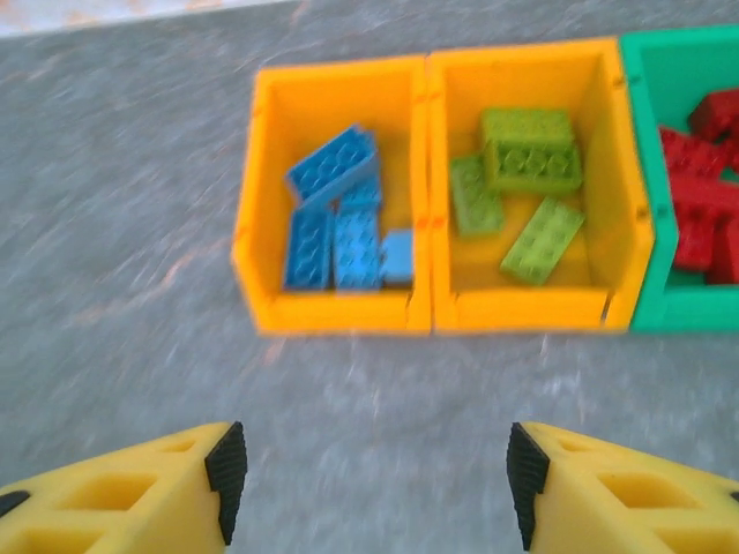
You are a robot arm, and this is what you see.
Starting at the blue lego at (348, 161) in the picture, which direction, right or left, leads horizontally to the lime brick at (535, 254)?
[1] right [2] left
[1] right
Which direction, left or right as seen by the camera, moves the blue lego at (348, 161) horizontally farther from the lime brick at (535, 254)?
[1] right [2] left
[2] left
